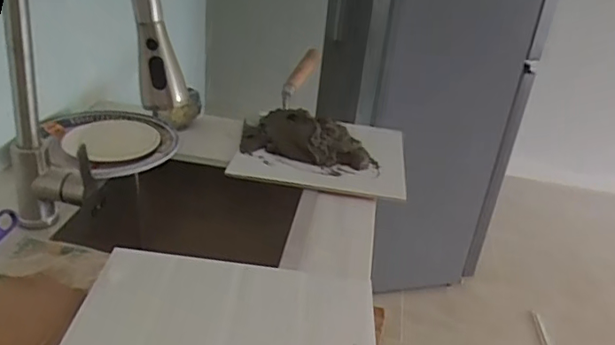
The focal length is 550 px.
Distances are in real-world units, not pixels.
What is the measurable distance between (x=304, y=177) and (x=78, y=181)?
36.1cm

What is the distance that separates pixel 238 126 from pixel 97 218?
33.0 centimetres

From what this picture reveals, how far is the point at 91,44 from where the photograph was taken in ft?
5.488

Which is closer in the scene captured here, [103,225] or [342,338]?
[342,338]

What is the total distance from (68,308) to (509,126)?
2.123 metres

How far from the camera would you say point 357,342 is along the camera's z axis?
1.835 feet

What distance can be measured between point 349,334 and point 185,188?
17.33 inches

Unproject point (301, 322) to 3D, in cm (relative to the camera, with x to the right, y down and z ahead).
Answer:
(-0.6, 15.6, 57.0)

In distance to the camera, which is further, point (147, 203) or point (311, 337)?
point (147, 203)

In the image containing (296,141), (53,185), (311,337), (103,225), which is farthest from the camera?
(296,141)

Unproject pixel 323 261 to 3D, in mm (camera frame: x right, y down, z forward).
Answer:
(22, 120, 738)

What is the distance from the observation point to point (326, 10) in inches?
73.27

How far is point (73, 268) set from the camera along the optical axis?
608mm

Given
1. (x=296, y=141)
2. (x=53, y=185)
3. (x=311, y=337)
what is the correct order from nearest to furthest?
(x=311, y=337) → (x=53, y=185) → (x=296, y=141)

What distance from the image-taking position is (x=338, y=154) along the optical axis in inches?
39.27

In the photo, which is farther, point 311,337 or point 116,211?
point 116,211

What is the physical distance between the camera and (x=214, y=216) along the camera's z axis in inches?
34.14

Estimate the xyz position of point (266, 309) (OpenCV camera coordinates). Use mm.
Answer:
(-43, 144, 576)

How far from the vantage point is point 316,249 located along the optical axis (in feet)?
2.508

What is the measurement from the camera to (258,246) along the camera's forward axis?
0.821m

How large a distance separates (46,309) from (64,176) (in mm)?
207

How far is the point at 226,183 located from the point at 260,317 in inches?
15.06

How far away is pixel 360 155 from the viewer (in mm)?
1013
